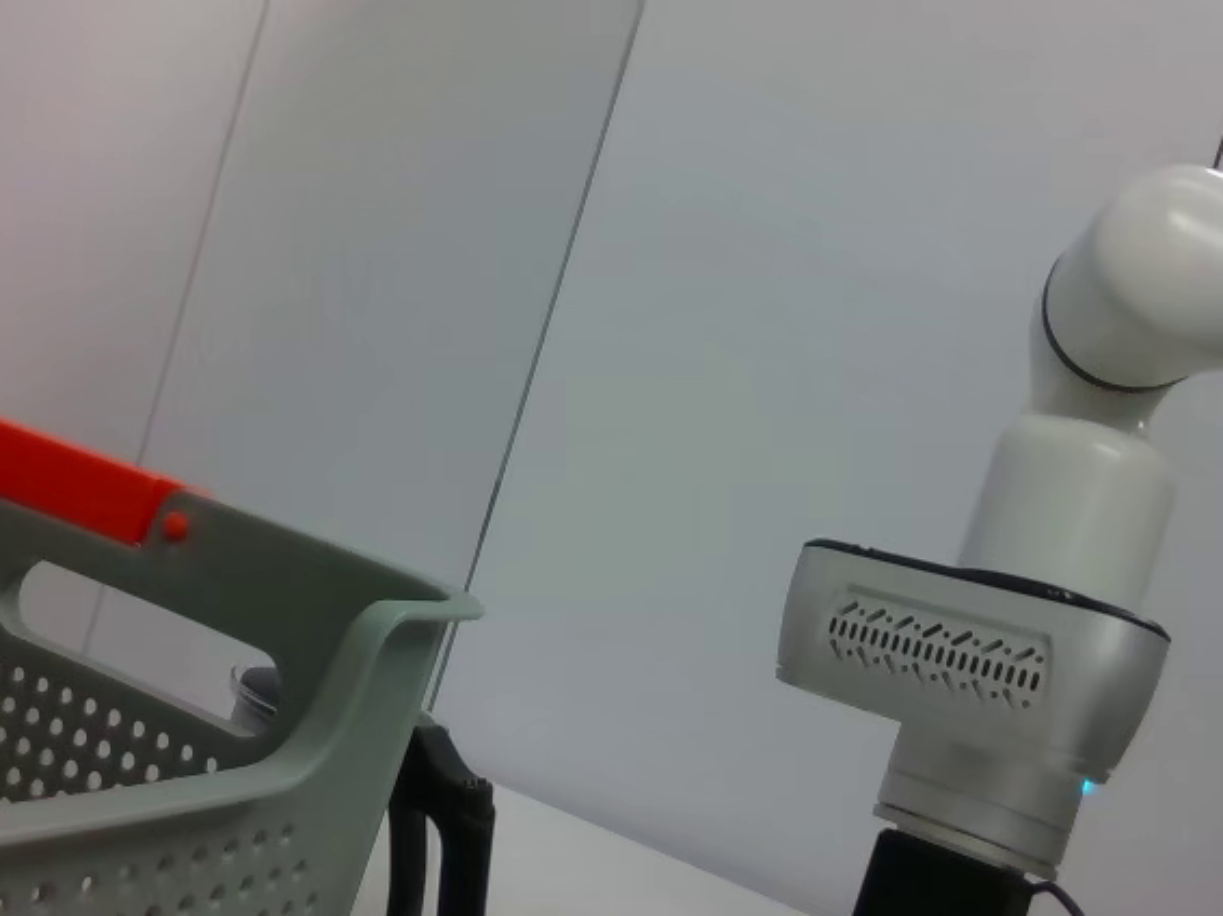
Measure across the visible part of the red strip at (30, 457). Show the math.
Physical size ≈ 2.4 cm
Endpoints: (15, 501), (39, 432)
Size in pixels = sqrt((39 - 15)^2 + (501 - 432)^2) = 73 px
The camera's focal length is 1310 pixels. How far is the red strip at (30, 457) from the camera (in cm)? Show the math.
Depth = focal length * physical size / size in pixels = 1310 * 2.4 / 73 = 43.1 cm
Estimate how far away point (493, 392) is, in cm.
87.3
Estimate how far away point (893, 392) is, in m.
0.853
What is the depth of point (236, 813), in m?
0.264
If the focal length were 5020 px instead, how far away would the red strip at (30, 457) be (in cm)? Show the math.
Depth = focal length * physical size / size in pixels = 5020 * 2.4 / 73 = 165.0 cm
